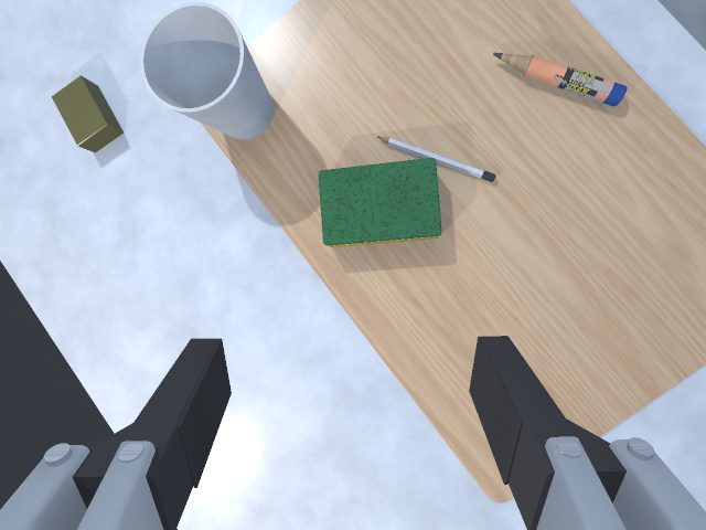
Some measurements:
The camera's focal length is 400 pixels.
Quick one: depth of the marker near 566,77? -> 36.6cm
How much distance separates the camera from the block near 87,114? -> 42.8cm
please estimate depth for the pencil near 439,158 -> 39.1cm
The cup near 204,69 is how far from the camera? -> 38.8cm
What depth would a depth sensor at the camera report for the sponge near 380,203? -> 37.1cm
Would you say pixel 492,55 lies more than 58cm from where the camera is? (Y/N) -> N
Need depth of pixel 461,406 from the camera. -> 39.0cm
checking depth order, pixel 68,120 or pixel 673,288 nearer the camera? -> pixel 673,288
